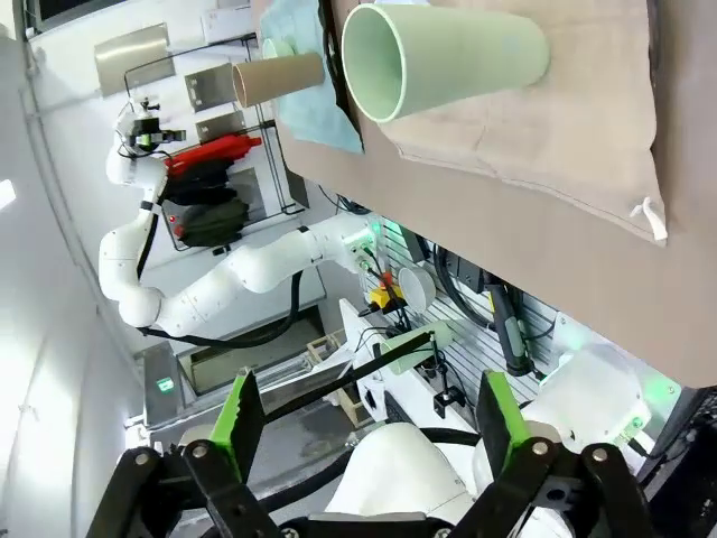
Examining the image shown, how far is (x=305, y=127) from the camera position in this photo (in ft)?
2.806

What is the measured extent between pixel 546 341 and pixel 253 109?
3999mm

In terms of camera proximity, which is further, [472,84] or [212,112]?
[212,112]

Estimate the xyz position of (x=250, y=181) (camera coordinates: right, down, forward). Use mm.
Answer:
(-1236, -1061, 4250)

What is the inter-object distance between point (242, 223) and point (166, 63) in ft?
6.173

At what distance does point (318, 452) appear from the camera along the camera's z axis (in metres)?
3.545

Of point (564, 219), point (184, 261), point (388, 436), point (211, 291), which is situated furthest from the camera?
point (184, 261)

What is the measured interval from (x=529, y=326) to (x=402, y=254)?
432 millimetres

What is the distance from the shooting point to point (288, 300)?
4722 mm

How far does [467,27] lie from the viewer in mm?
238

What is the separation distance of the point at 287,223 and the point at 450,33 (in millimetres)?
4530

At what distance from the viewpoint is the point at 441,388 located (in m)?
1.027

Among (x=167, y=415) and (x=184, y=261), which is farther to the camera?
(x=184, y=261)

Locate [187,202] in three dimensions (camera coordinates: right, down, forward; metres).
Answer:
(-1.810, -0.780, 3.878)

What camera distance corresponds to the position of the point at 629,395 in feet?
1.514

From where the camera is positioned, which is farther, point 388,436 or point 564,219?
point 388,436

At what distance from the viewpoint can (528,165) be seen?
0.356m

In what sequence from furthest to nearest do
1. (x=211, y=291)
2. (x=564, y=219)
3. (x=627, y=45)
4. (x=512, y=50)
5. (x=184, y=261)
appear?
(x=184, y=261) → (x=211, y=291) → (x=564, y=219) → (x=512, y=50) → (x=627, y=45)

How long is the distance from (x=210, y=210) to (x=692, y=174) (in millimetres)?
4293

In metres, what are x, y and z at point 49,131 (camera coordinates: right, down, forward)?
(-2.943, -1.374, 2.827)

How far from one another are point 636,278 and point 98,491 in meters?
3.251

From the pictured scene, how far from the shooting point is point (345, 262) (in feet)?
3.759

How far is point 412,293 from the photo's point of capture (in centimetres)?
95.9
